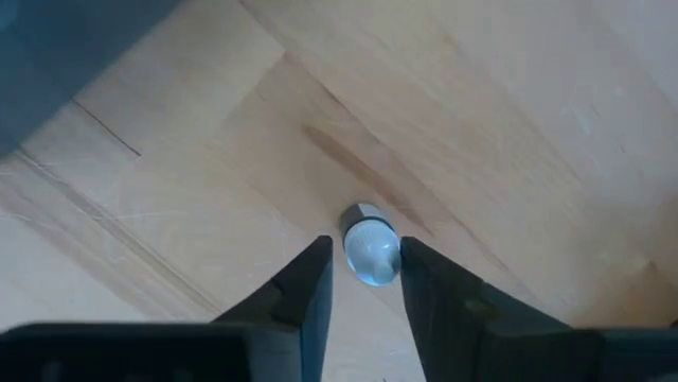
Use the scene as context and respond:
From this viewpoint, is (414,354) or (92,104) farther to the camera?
(414,354)

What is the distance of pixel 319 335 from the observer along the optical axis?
69mm

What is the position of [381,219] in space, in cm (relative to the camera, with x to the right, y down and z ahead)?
(1.5, 1.0, 12.4)

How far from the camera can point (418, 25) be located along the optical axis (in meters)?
0.125

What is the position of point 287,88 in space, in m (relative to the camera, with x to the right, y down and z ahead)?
(-0.019, -0.038, 0.129)

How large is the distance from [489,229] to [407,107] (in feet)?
0.199

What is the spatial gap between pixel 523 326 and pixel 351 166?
9.1 centimetres

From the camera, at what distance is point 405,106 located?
0.131 metres

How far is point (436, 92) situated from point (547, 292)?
3.90 inches

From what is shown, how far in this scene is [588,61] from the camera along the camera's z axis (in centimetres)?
12.9

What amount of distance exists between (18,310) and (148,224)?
66mm

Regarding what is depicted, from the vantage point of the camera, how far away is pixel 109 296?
140 mm

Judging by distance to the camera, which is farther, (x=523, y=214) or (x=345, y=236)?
(x=523, y=214)

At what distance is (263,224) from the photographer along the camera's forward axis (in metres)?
0.138

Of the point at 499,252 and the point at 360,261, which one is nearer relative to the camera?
the point at 360,261

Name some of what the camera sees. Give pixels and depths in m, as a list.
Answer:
- pale bottle (369, 247): 0.105 m

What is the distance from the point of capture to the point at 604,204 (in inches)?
5.56

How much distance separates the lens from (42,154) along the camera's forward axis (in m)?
0.129
